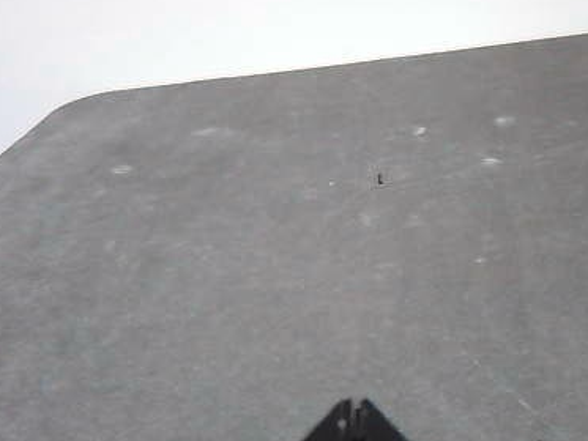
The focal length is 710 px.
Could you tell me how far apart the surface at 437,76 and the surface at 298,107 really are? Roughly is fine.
approximately 13 centimetres
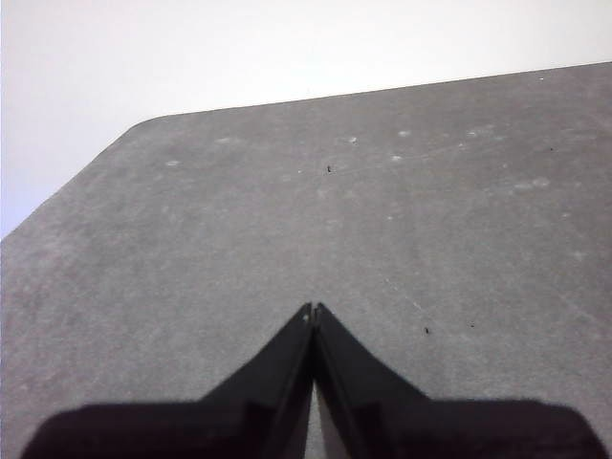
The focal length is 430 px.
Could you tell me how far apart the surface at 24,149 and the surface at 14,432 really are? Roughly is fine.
approximately 70 centimetres
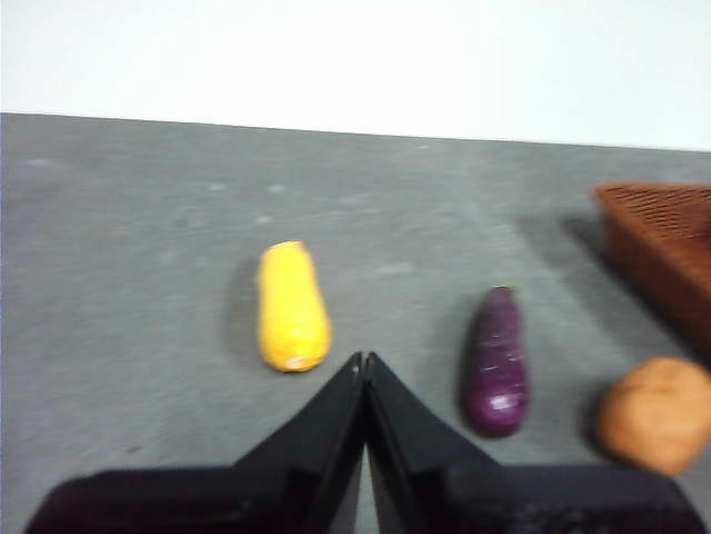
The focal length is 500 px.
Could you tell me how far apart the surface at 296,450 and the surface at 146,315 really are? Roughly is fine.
approximately 32 centimetres
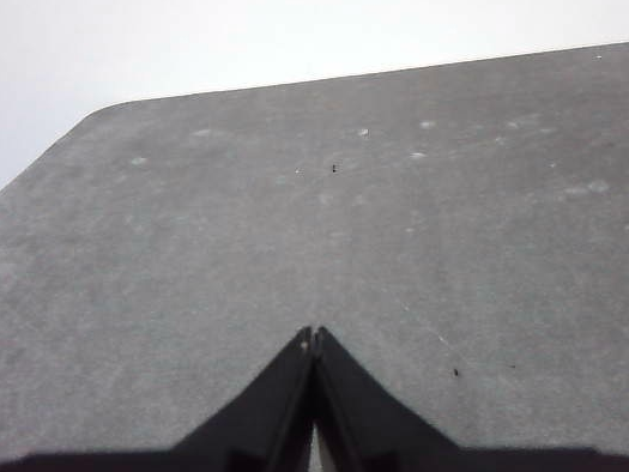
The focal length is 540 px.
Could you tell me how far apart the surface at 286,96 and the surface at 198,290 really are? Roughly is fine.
approximately 39 centimetres
